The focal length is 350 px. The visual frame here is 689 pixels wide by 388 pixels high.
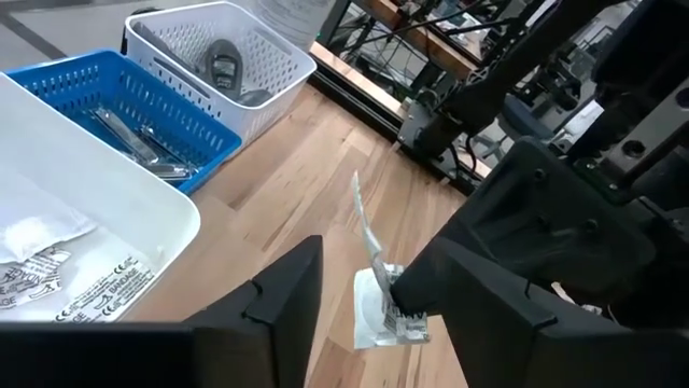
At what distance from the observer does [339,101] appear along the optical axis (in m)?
0.616

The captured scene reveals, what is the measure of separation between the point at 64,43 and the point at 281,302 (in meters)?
2.040

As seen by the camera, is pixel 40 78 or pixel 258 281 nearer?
pixel 258 281

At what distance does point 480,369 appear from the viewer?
0.076 meters

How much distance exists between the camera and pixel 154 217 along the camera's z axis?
0.810ft

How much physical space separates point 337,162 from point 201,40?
0.235m

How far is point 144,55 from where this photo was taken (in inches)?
12.57

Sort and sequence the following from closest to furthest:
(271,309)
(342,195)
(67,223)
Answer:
(271,309), (67,223), (342,195)

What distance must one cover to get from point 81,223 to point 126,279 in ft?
0.186

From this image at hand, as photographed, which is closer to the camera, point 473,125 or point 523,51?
point 523,51

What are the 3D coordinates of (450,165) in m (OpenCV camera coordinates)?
(0.191, -0.058, 0.641)

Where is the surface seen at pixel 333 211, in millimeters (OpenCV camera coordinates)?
(-17, 18, 428)

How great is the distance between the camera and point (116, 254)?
0.855 feet

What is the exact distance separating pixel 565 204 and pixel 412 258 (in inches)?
12.98

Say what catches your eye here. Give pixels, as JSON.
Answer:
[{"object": "white printed sachet", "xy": [379, 295]}]

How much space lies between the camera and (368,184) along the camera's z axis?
1.648ft

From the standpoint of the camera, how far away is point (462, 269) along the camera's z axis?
3.26 inches

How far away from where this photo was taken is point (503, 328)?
0.067 m
